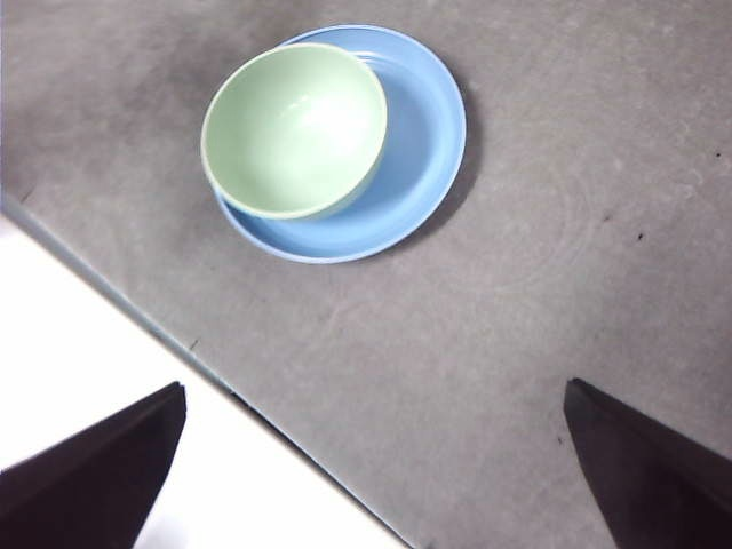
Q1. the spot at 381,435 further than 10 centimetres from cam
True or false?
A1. true

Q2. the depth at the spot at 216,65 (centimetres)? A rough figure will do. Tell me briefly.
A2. The camera sees the spot at 216,65 at a depth of 46 centimetres.

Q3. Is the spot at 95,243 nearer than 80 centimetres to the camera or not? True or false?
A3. true

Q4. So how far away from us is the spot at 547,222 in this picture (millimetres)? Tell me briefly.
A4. Relative to the camera, the spot at 547,222 sits at a depth of 368 millimetres.

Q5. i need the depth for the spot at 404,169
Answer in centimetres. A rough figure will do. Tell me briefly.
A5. The spot at 404,169 appears at a camera distance of 40 centimetres.

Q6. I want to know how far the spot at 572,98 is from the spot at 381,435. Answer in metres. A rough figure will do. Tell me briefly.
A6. The straight-line distance between the spot at 572,98 and the spot at 381,435 is 0.28 metres.

